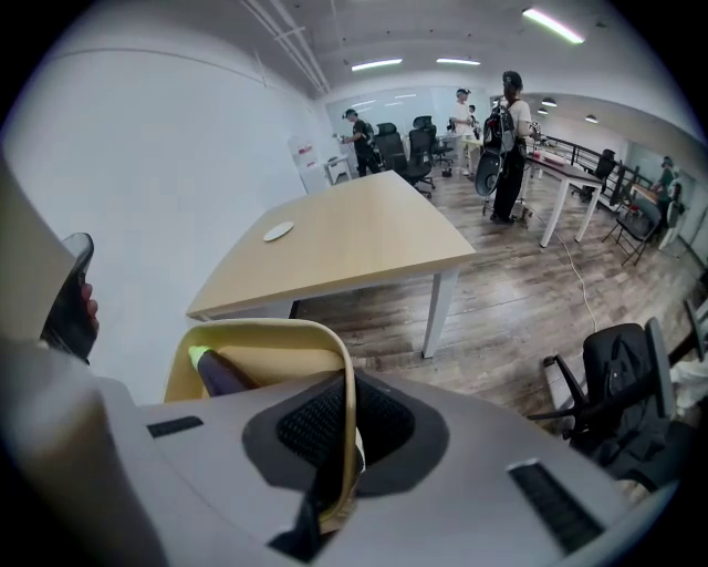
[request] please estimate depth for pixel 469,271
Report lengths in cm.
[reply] Close to 114.2 cm.
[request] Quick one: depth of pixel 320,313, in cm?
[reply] About 126.3 cm.
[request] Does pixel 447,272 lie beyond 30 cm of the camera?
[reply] Yes
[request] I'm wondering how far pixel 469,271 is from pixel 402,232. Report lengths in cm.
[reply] The distance is about 105.1 cm.
